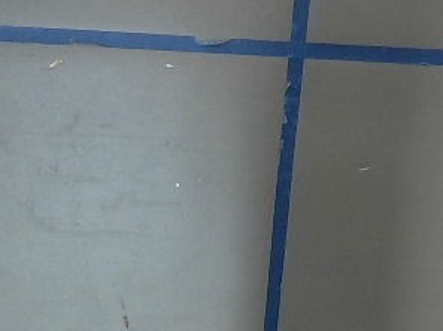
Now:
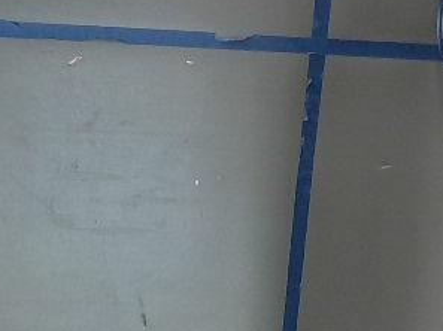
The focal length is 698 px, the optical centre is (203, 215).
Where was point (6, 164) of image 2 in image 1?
out of view
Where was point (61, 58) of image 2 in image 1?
[41, 62]
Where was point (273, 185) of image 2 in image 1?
[253, 187]
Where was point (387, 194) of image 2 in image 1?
[366, 196]
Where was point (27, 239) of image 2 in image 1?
[8, 242]
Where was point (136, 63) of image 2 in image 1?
[116, 66]
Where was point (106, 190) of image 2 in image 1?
[87, 193]
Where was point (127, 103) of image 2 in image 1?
[107, 106]
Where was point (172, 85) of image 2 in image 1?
[152, 88]
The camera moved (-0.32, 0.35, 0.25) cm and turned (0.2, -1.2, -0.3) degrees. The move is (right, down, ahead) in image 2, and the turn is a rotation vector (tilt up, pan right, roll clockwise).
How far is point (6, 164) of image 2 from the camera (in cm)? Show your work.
In image 1: out of view, so can't triangulate
Depth by eye: about 46.3 cm
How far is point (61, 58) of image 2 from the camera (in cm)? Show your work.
In image 1: (41, 62)
Lens distortion: small
With the camera's turn undone = (41, 62) rotated by (-0.2, 1.2, 0.3) degrees = (57, 64)
Disparity in y = 64 - 58 = 6 px, too small to triangulate
Depth by eye: about 44.1 cm
